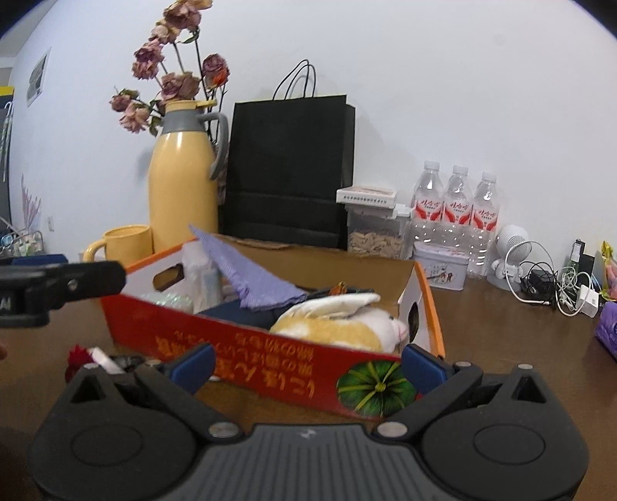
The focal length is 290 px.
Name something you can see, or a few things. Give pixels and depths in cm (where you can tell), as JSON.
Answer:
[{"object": "brown table", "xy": [501, 320], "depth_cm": 37.0}, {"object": "lilac woven cloth", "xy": [251, 278]}, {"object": "soft white-and-tan plush toy", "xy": [339, 324], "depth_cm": 23.6}, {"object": "cardboard box", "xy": [247, 347], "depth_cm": 20.4}]

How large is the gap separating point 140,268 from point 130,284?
2.7 cm

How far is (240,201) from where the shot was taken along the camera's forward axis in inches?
22.59

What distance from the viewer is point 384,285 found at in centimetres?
39.5

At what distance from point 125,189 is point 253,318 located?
88.2 centimetres

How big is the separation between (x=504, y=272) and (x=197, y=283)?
1.865ft

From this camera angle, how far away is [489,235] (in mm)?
493

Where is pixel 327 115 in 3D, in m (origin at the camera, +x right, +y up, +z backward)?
(0.033, 0.292, -0.459)

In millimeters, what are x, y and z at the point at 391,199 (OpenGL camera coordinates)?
(132, 126, -437)

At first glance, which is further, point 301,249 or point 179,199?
point 179,199

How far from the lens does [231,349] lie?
0.210 m

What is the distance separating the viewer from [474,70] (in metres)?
0.421

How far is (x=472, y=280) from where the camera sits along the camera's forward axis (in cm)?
52.6

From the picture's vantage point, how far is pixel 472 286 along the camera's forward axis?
0.494 metres

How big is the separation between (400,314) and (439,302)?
105 mm

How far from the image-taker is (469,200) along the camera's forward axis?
0.501 meters

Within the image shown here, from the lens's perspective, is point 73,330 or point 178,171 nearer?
point 73,330

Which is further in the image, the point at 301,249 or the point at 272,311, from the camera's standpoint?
the point at 301,249
